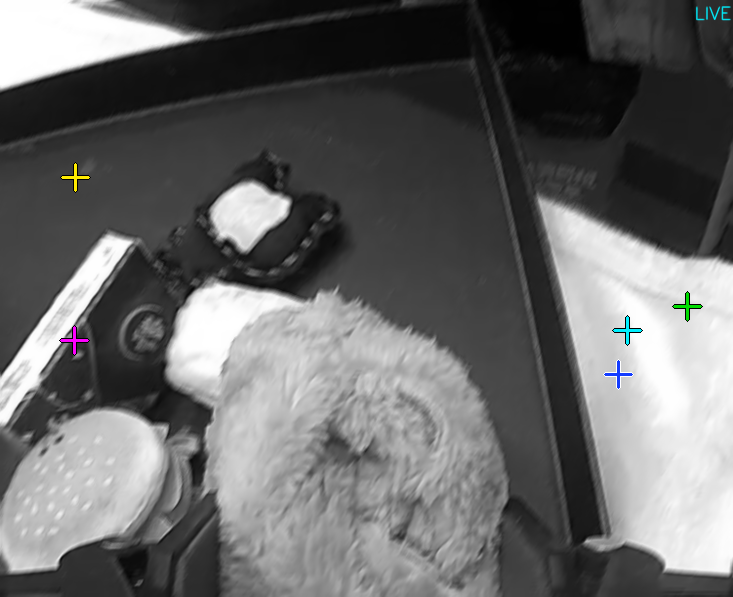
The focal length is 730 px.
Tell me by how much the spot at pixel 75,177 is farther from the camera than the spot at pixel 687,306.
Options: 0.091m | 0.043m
0.091m

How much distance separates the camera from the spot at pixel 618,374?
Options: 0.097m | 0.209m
0.209m

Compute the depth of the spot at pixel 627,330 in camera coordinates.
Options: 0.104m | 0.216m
0.216m

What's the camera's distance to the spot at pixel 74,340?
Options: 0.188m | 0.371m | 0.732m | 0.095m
0.188m

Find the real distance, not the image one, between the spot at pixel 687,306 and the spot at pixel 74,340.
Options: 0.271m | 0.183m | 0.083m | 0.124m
0.183m

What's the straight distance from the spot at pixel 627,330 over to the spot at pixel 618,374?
0.016m

